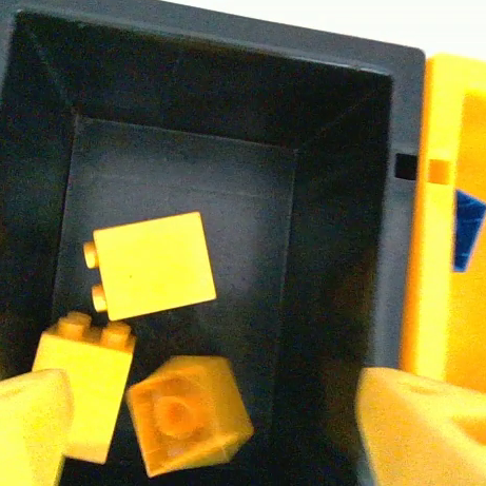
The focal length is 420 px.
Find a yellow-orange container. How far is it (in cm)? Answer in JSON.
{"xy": [478, 327], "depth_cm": 19.4}
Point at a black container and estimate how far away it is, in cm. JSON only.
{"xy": [117, 109], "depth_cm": 16.3}
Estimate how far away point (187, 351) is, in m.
0.178
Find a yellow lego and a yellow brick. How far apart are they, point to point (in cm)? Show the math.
Yellow lego: pixel (152, 264), depth ≈ 14.6 cm
Yellow brick: pixel (192, 423), depth ≈ 14.4 cm
Gap across the image ≈ 5.7 cm
Depth gap = 14.6 - 14.4 = 0.2 cm
Distance = √(gap across the image² + depth gap²) = √(5.7² + 0.2²) = 5.7 cm
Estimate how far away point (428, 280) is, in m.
0.110
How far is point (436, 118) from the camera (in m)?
0.114
